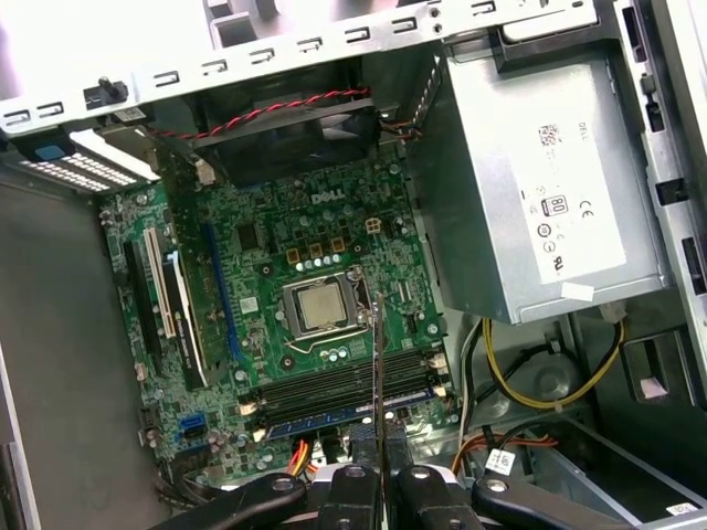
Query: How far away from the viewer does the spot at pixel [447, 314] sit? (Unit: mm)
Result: 360
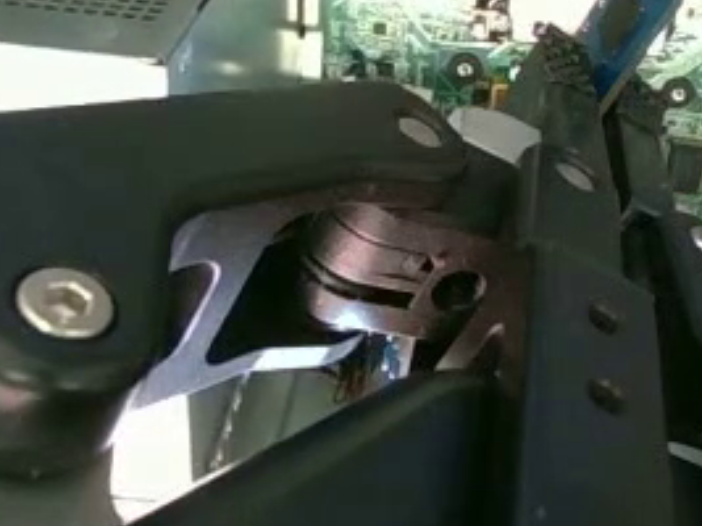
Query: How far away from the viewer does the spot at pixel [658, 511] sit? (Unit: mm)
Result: 74
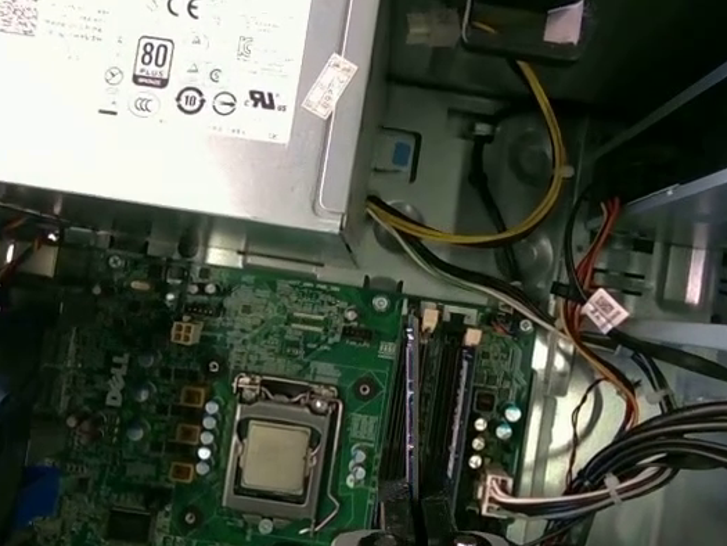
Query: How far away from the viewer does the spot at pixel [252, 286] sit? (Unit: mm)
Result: 273
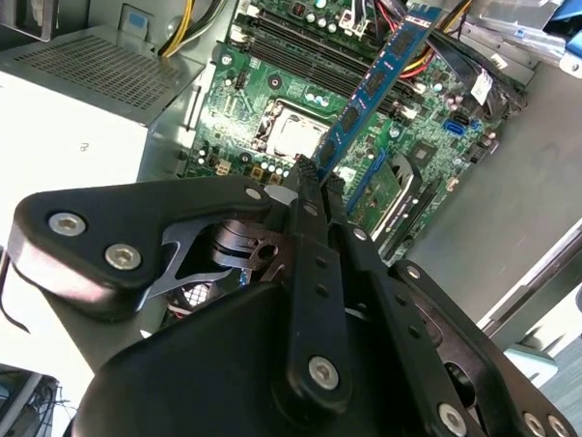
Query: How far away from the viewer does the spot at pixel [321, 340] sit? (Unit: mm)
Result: 71
